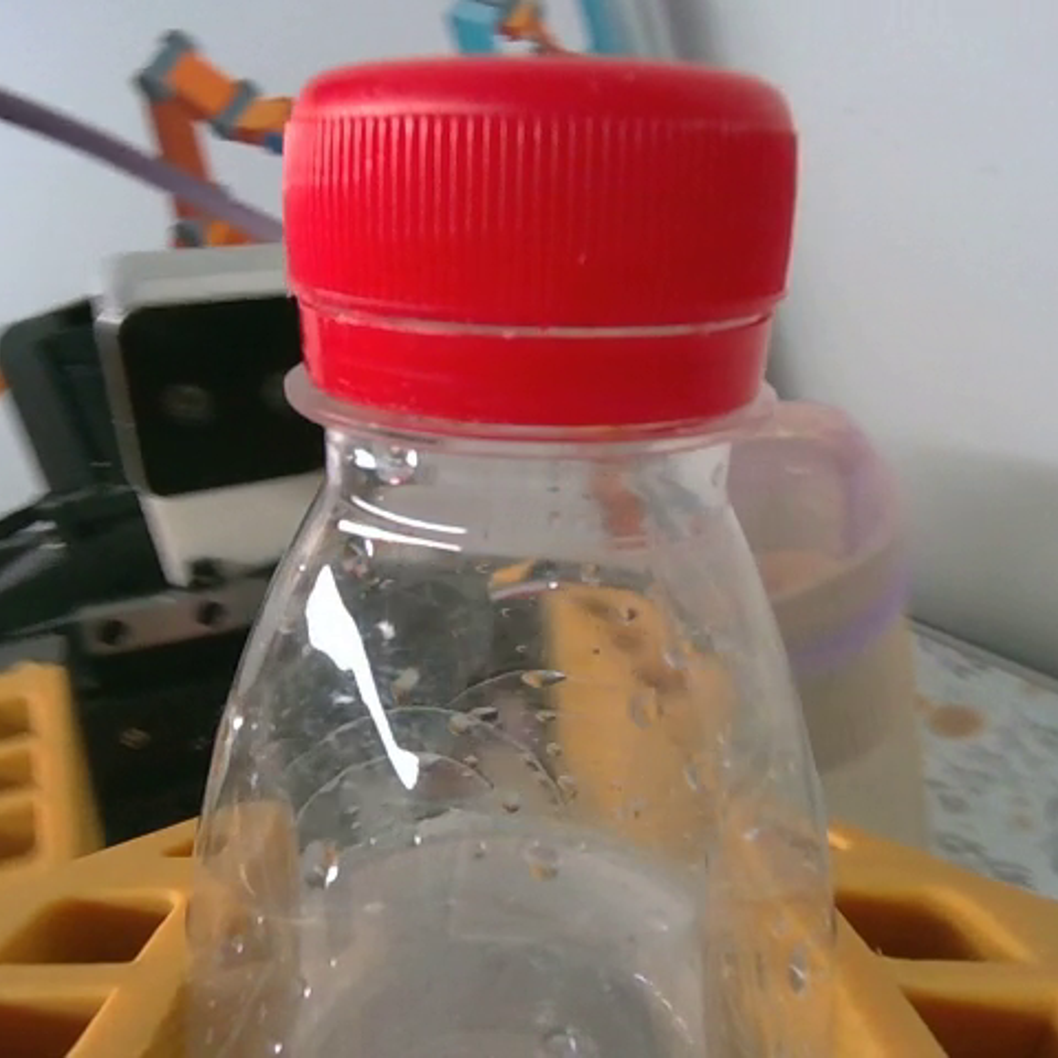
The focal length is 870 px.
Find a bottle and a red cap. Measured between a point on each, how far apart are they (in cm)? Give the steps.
Bottle: pixel (554, 325), depth ≈ 6.2 cm
Red cap: pixel (534, 241), depth ≈ 5.9 cm
Gap in the image plane ≈ 0.5 cm
Depth gap = 6.2 − 5.9 = 0.3 cm
Distance = √(gap in the image plane² + depth gap²) = √(0.5² + 0.3²) = 0.6 cm
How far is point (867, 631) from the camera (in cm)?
37.7
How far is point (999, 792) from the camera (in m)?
0.59
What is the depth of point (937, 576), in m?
0.80
